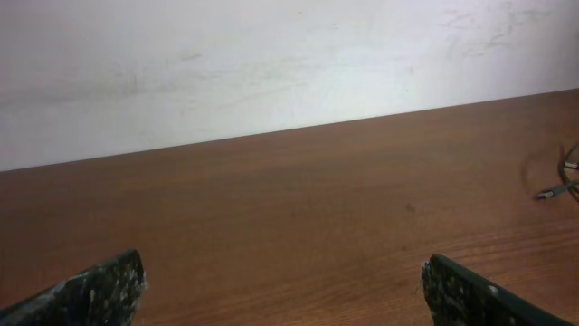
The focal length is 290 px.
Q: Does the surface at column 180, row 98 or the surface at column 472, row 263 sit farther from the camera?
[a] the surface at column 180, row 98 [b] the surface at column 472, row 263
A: a
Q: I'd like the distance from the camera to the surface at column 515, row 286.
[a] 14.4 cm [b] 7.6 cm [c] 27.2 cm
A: c
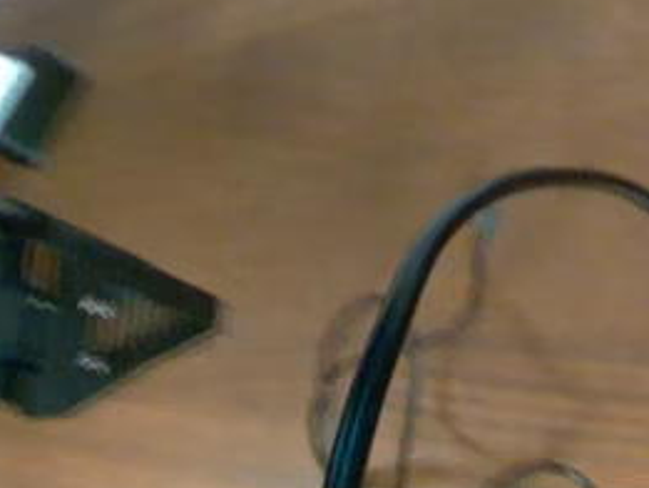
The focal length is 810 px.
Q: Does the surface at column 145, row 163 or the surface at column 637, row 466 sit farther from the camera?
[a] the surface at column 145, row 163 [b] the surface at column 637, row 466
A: a
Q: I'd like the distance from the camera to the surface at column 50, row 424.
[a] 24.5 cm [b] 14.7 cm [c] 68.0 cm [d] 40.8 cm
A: c
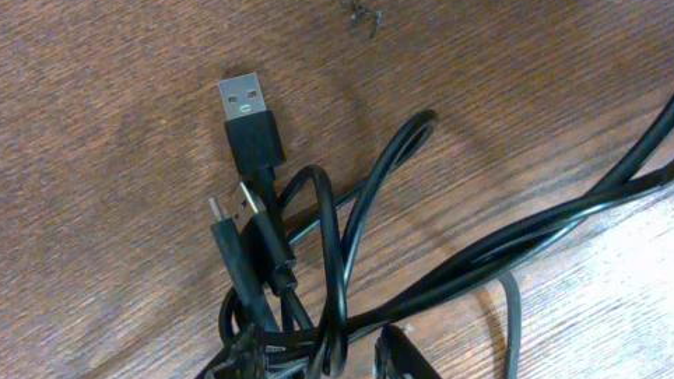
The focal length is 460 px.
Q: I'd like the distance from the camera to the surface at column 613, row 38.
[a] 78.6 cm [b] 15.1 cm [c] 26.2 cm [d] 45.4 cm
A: b
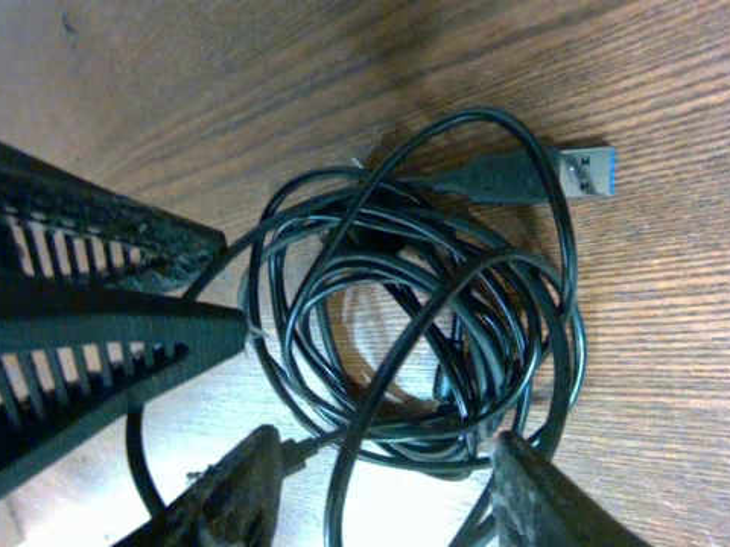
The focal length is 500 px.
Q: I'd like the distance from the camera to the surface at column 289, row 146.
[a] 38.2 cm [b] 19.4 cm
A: b
